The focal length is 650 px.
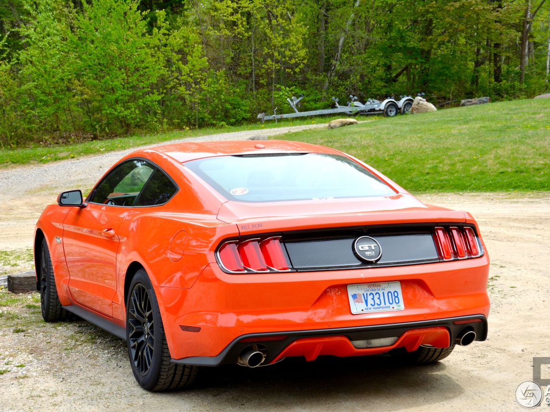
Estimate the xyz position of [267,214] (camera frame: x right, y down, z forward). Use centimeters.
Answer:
(-4, 5, 354)

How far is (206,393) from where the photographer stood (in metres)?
3.98

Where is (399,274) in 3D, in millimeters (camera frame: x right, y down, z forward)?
(676, 373, 3513)

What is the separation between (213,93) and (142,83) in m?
5.29

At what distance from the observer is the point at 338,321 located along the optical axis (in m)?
3.39

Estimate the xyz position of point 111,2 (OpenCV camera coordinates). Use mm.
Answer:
(-8015, -9965, 31761)

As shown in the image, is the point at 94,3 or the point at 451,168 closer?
the point at 451,168

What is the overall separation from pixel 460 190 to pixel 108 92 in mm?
21684

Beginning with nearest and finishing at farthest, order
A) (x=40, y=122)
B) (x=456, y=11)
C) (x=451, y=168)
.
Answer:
(x=451, y=168), (x=40, y=122), (x=456, y=11)

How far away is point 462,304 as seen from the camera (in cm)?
371

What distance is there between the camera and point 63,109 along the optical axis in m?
31.6

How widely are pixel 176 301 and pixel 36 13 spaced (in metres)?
36.2

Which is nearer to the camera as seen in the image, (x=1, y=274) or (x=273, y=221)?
(x=273, y=221)

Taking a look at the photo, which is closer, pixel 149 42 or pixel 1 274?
pixel 1 274

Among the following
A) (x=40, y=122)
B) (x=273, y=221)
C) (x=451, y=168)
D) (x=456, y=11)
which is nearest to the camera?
(x=273, y=221)

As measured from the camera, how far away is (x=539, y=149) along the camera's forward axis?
60.3 ft

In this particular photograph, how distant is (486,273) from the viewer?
3.88 m

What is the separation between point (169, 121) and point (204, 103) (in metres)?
2.79

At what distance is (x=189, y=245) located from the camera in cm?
357

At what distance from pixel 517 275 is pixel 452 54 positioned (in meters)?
40.6

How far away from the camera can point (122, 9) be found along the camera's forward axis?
3209 centimetres

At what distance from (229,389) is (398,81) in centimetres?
4485

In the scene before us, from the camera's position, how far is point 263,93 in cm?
4144
